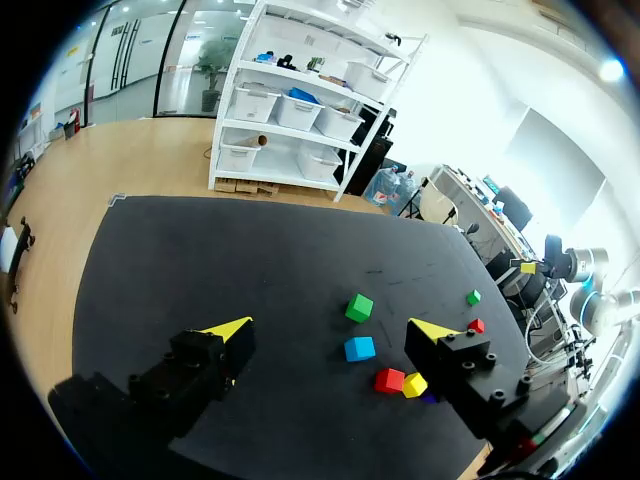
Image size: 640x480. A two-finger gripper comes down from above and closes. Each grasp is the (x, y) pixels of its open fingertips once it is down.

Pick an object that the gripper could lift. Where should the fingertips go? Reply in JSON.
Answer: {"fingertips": [[332, 340], [377, 359]]}

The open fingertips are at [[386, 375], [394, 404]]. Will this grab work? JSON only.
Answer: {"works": false, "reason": "finger_hits_object"}

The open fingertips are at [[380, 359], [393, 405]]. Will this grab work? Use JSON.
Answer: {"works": true}

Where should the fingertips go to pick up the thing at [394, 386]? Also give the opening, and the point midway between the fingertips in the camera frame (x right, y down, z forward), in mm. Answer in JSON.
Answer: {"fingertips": [[383, 367], [388, 398]], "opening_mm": 51, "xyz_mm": [83, 203, 253]}

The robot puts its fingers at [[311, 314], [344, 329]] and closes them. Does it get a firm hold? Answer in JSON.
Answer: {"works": false, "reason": "misses"}

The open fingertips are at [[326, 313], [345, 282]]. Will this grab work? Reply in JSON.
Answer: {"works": false, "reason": "misses"}

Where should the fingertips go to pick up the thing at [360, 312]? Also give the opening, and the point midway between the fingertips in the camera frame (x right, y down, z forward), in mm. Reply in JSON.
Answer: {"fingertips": [[341, 303], [369, 318]], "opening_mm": 54, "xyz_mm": [42, 106, 324]}

